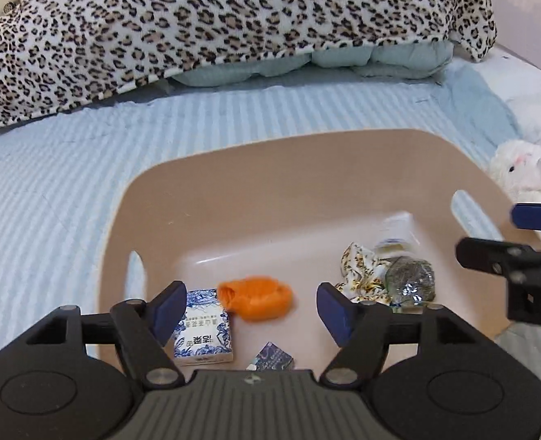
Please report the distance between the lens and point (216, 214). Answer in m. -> approximately 0.283 m
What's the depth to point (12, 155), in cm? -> approximately 44.3 cm
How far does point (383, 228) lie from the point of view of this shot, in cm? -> approximately 32.3 cm
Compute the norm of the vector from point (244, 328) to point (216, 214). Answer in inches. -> approximately 4.2 in
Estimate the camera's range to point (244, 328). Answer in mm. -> approximately 255 mm
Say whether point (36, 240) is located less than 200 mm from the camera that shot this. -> no
